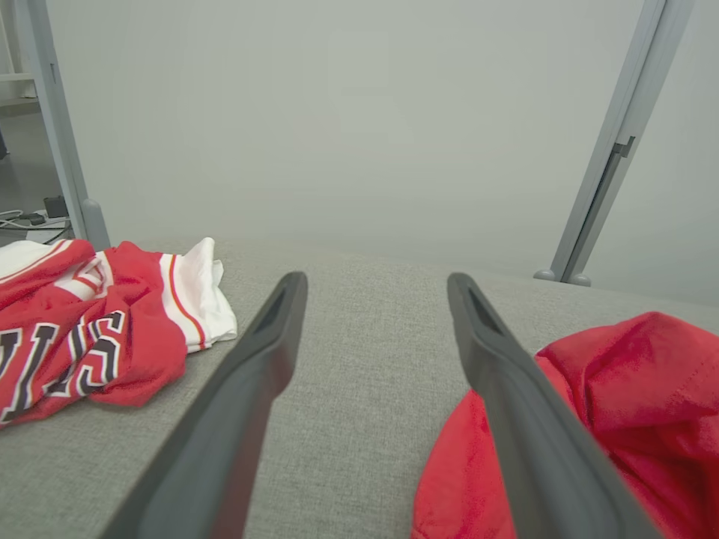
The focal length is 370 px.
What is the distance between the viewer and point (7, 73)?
2.452 meters

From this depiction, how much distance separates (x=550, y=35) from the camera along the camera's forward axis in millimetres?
502

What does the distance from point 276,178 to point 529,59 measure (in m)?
0.468

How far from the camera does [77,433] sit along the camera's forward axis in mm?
210

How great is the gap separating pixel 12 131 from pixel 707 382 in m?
2.929

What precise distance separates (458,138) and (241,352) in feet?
1.970

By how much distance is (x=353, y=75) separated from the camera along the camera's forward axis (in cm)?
58.3

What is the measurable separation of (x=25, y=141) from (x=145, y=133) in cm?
182.6

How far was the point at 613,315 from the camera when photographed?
337 mm

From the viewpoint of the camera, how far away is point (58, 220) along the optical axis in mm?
1162

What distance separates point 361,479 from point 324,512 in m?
0.023

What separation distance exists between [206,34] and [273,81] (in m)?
0.128

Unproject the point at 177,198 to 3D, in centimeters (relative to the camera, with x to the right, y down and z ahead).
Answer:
(-36.1, -14.2, 75.6)

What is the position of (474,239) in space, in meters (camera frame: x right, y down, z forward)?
(0.218, -0.055, 0.676)

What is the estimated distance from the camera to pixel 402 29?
538 millimetres

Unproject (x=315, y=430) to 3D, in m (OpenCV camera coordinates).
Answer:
(-0.024, 0.092, 0.215)

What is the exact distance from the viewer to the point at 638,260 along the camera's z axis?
0.635 meters

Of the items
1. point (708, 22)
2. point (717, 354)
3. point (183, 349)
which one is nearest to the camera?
point (717, 354)

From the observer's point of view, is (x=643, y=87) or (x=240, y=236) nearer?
(x=643, y=87)

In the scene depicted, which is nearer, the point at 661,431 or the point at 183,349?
the point at 661,431

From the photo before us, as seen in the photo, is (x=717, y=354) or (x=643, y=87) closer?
(x=717, y=354)

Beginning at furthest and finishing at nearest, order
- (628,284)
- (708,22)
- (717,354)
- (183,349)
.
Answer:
(628,284)
(708,22)
(183,349)
(717,354)

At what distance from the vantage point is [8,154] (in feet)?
5.617
